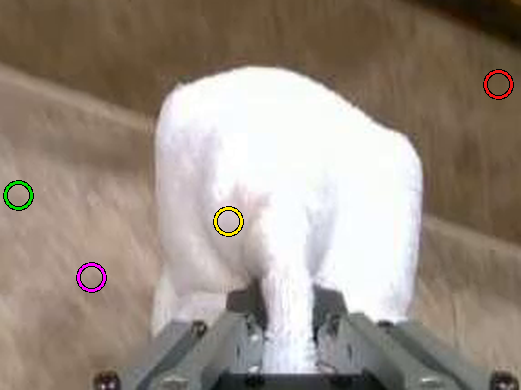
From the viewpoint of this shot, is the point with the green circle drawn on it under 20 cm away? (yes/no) no
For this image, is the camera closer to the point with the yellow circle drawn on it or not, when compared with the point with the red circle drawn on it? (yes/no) yes
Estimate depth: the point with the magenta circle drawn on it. 34.7 cm
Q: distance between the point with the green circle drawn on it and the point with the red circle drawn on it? 32.2 cm
